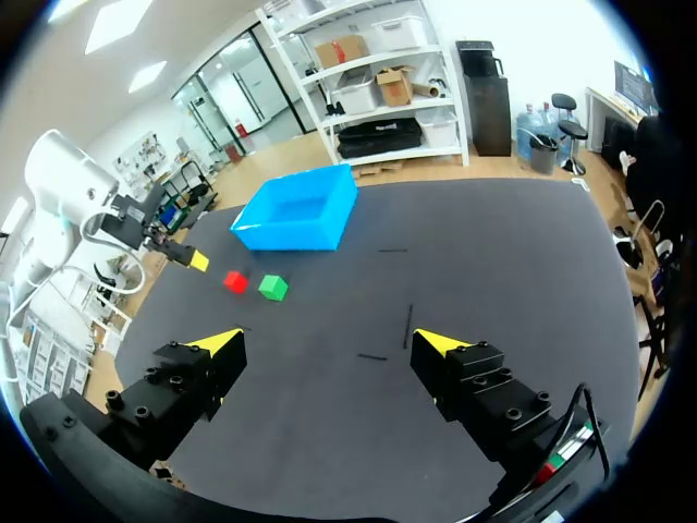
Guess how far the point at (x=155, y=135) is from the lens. ~3136 mm.
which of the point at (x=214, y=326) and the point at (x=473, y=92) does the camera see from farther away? The point at (x=473, y=92).
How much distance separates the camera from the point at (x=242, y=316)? ~373 mm.
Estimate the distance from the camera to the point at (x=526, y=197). ~298 mm.
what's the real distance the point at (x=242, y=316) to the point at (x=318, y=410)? ~219 mm.
